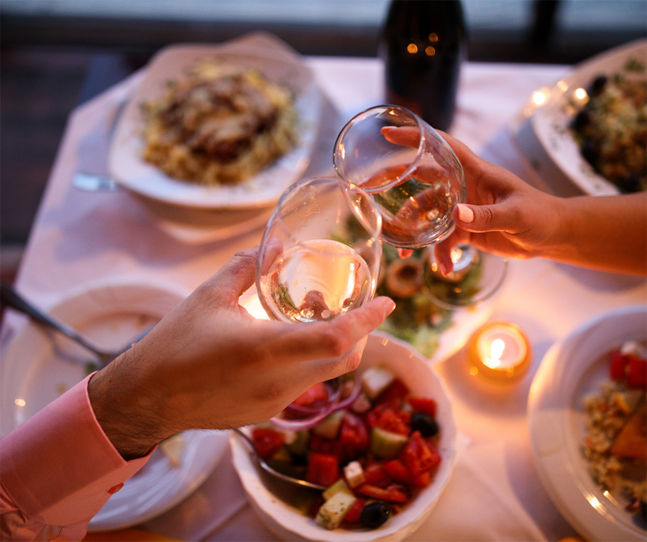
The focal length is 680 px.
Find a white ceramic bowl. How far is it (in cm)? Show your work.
Pixel: (397, 526)
Edges: (274, 533), (443, 386)
Size in the image = √((443 − 274)² + (533 − 386)²) = 224 px
Actual size ≈ 18.0 cm
Distance = focal length × actual size / size in the image = 680 × 18.0 / 224 = 54.6 cm
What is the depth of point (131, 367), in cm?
48.0
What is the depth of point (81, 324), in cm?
70.8
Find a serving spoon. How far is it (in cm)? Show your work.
Pixel: (272, 469)
Edges: (233, 430), (323, 490)
Size in the image = √((323 − 233)² + (490 − 430)²) = 108 px
Actual size ≈ 8.8 cm
Distance = focal length × actual size / size in the image = 680 × 8.8 / 108 = 55.4 cm
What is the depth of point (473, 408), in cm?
65.0
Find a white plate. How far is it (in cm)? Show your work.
Pixel: (177, 68)
Edges: (112, 174), (313, 81)
Size in the image = √((313 − 112)² + (174 − 81)²) = 221 px
Actual size ≈ 26.9 cm
Distance = focal length × actual size / size in the image = 680 × 26.9 / 221 = 82.8 cm
